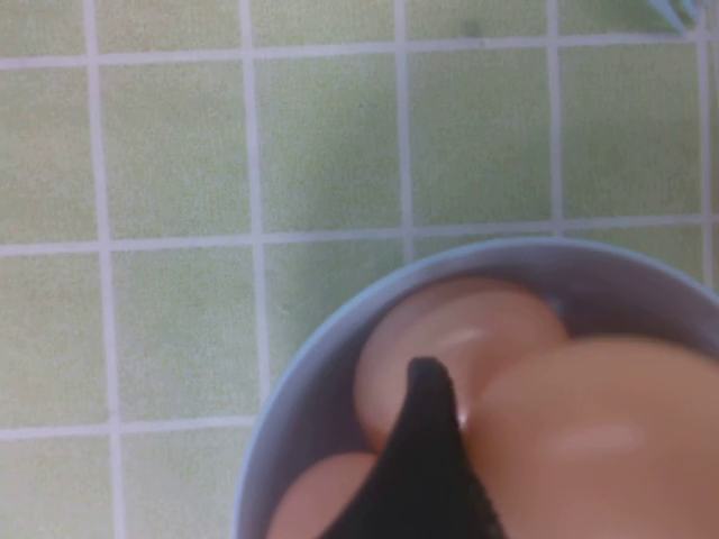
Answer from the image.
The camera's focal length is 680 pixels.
the point at (381, 274) depth - 7.3 in
the point at (594, 220) distance from lens - 7.4 in
the point at (317, 210) observed depth - 7.3 in
